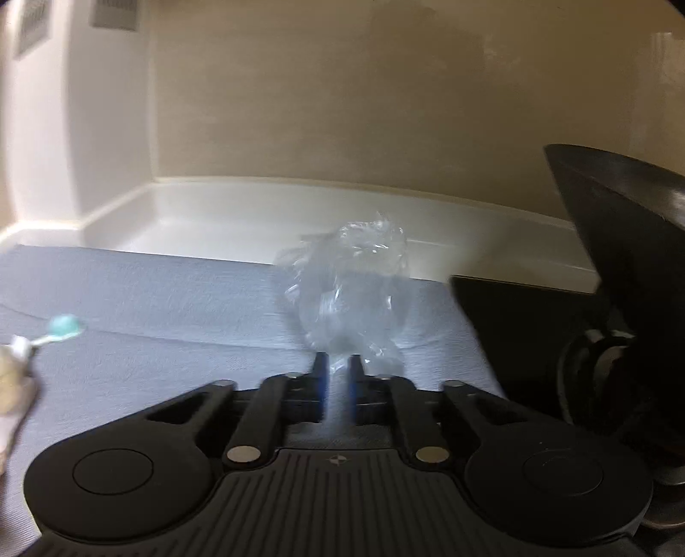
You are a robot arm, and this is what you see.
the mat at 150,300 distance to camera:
20.2 cm.
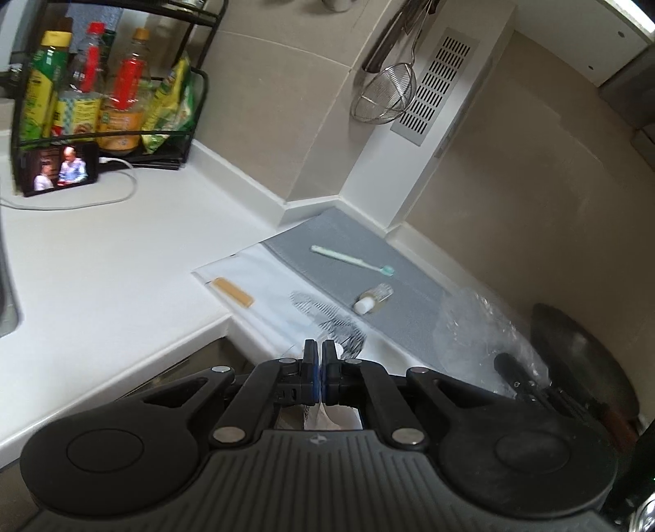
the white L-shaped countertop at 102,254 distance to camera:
33.7 cm.
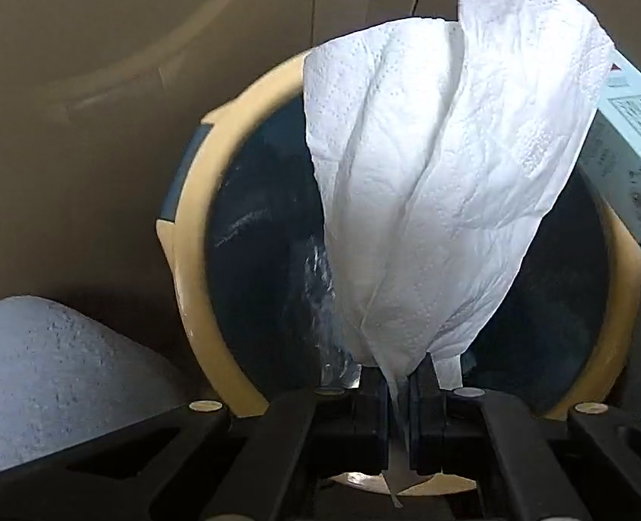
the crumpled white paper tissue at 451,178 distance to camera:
11.5 cm.
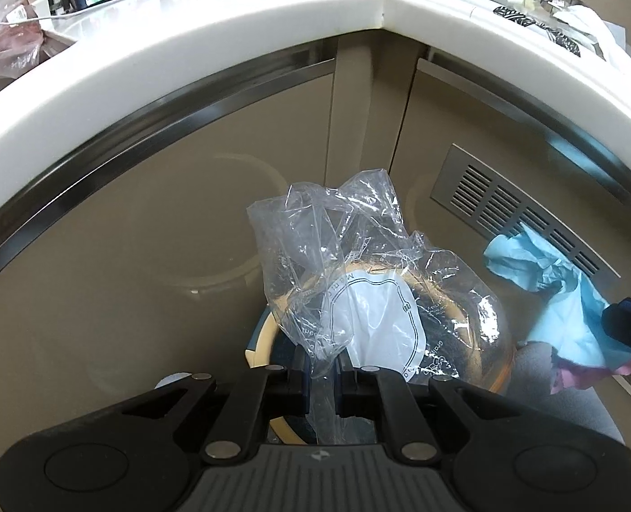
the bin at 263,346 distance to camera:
35.7 cm.
